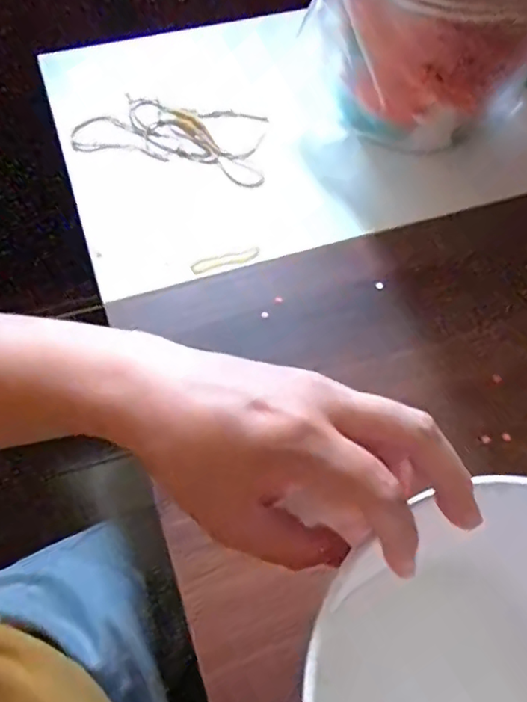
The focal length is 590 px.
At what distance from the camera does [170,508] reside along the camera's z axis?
0.353m

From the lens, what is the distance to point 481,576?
0.805ft

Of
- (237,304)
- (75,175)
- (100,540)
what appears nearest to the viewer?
(237,304)

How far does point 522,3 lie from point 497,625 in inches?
16.40

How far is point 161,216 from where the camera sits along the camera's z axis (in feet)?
1.507

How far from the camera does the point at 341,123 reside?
490 millimetres

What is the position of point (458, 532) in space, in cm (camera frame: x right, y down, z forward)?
(8.1, 7.5, 24.3)

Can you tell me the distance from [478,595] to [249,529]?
101 millimetres

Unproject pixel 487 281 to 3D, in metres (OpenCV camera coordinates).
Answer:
(0.172, -0.054, 0.447)

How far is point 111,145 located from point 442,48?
0.902 feet

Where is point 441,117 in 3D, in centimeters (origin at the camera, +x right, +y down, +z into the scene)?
(14.9, -19.5, 48.7)

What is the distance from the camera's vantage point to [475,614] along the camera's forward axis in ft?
0.808

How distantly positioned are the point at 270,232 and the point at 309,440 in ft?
0.964

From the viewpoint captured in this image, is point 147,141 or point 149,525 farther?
point 149,525

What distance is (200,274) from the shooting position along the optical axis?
445mm

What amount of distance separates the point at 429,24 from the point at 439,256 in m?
0.169

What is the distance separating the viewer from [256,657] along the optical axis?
328 mm

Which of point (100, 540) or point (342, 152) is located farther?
point (100, 540)

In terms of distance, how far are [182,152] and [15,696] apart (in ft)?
1.351

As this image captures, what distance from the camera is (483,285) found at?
446mm

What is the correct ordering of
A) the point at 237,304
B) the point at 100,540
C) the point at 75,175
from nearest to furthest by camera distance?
the point at 237,304 → the point at 75,175 → the point at 100,540

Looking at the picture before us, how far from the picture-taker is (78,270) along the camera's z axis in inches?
21.42

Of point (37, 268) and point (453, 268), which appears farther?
point (37, 268)
